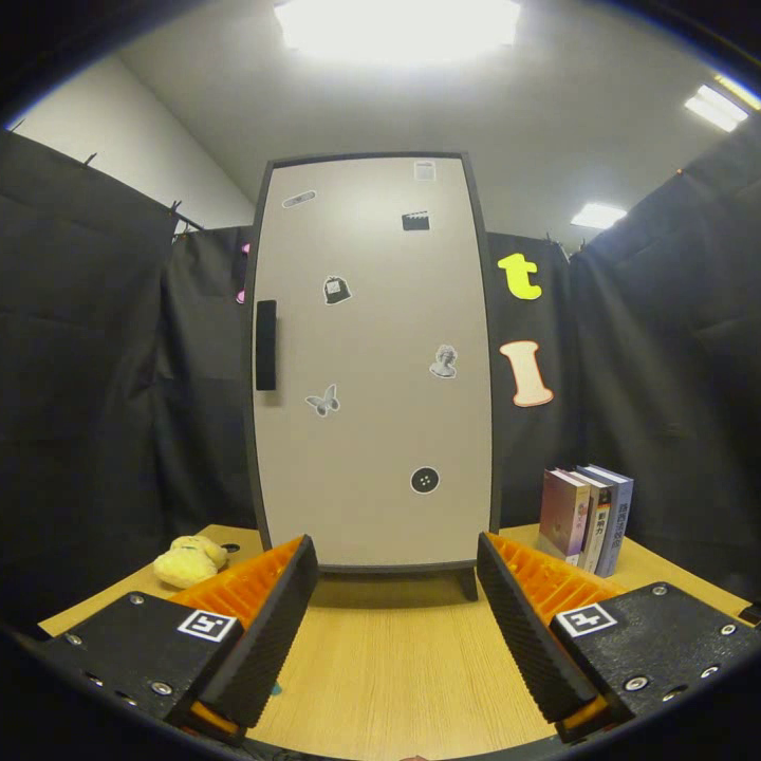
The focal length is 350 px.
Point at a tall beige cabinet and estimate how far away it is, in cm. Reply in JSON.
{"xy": [371, 359], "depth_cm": 47.1}
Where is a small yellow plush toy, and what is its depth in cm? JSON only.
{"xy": [190, 560], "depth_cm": 45.6}
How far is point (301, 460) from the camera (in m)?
0.467
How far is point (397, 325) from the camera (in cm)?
47.2
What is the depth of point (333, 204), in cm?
46.9
